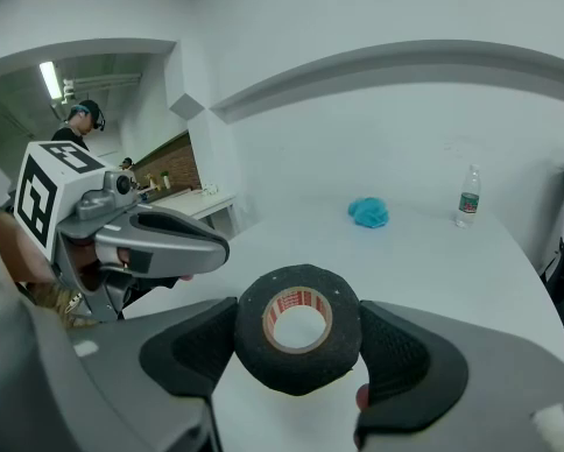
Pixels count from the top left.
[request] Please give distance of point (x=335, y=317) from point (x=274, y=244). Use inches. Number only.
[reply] 20
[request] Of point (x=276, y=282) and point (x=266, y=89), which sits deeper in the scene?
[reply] point (x=266, y=89)
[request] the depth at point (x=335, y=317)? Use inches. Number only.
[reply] 3
